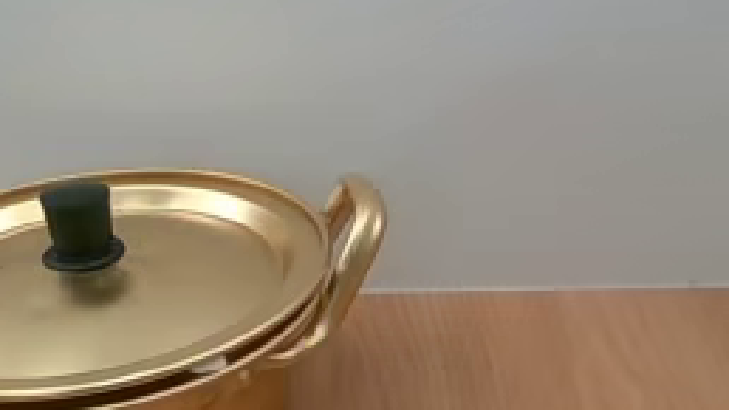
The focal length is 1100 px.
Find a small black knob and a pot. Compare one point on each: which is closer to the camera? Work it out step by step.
Small black knob: pixel (80, 221), depth ≈ 35.9 cm
Pot: pixel (74, 346), depth ≈ 32.4 cm
Comparison: 32.4 < 35.9
Answer: pot
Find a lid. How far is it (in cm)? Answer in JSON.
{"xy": [43, 292], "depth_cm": 35.5}
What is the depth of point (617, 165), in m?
0.48
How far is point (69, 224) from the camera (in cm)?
35.8
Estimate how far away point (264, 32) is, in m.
0.46
